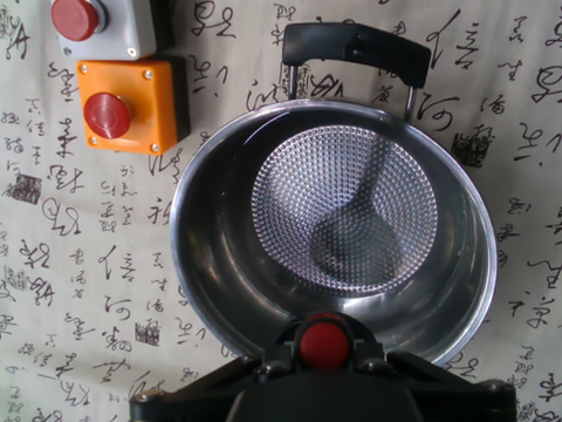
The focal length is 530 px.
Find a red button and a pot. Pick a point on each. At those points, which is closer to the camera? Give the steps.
Red button: at (94, 24), depth: about 41.0 cm
Pot: at (189, 235), depth: about 48.5 cm
Depths: 41.0 < 48.5
Answer: red button
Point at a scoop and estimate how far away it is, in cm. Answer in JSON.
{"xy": [356, 253], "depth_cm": 54.5}
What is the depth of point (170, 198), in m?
0.564
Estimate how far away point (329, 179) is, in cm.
51.9
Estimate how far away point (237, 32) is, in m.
0.481
